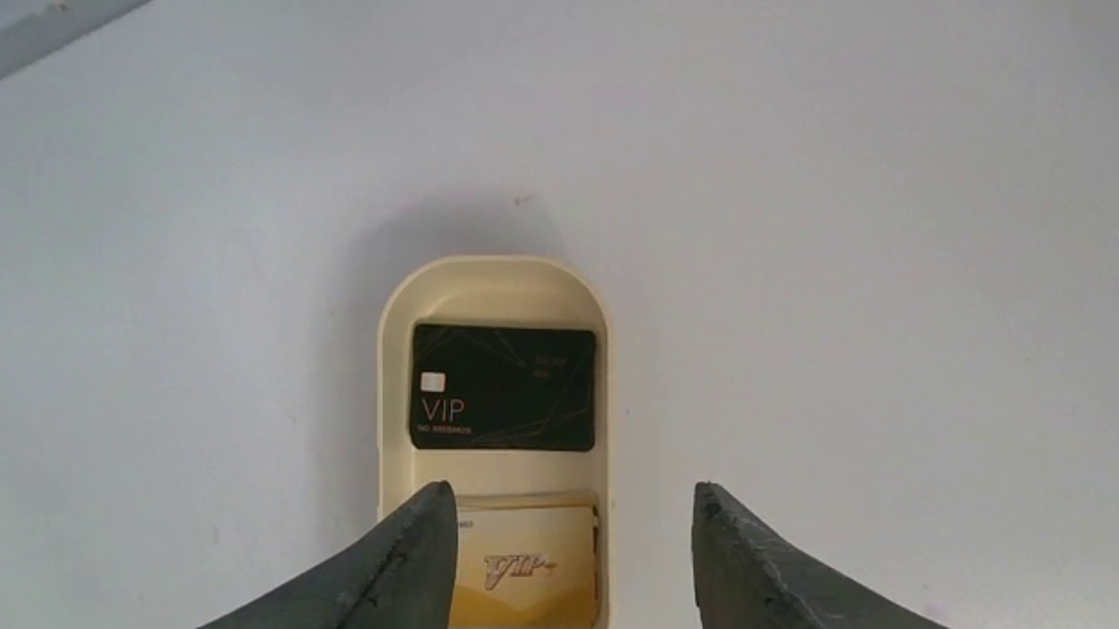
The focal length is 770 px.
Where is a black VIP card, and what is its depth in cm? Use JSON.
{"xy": [505, 387], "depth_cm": 36.4}
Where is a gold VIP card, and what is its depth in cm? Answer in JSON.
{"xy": [527, 572], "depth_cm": 36.3}
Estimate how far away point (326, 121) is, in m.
0.375
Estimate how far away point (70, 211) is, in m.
0.377
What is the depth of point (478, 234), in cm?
37.2
